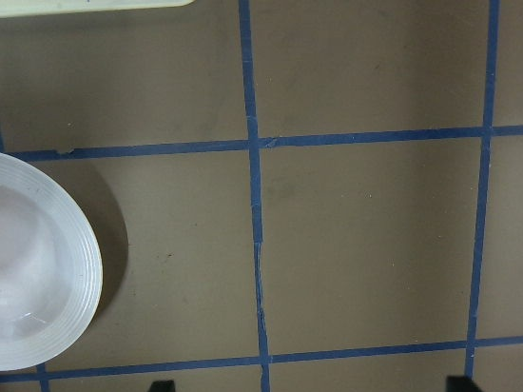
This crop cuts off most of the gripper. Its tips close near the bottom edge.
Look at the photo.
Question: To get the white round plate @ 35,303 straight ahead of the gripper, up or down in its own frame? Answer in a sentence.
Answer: In the gripper frame, pointing straight at the white round plate @ 35,303 requires the gripper to move down.

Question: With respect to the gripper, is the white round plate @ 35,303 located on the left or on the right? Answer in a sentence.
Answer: Horizontally, the white round plate @ 35,303 is offset from the gripper to the left.

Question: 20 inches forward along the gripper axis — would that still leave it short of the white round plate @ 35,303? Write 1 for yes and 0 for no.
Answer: 0

